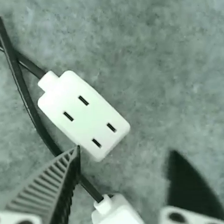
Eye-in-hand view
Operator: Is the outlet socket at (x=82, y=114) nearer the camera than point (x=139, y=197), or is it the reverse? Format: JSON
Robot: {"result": "outlet socket at (x=82, y=114)"}
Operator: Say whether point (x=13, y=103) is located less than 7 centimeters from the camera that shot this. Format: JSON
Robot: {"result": false}
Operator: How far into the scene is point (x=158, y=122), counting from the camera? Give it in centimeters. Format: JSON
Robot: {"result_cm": 13.2}
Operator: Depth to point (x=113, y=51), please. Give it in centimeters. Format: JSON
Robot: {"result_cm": 11.3}
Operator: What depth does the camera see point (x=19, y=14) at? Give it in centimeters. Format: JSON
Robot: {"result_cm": 10.0}
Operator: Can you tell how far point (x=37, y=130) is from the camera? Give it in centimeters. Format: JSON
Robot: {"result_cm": 11.5}
